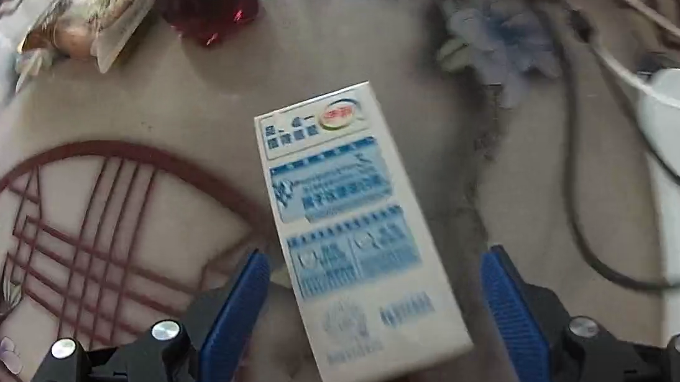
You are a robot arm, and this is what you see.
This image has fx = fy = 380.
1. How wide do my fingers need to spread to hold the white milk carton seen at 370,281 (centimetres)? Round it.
5 centimetres
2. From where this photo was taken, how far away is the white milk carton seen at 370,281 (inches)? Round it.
5 inches
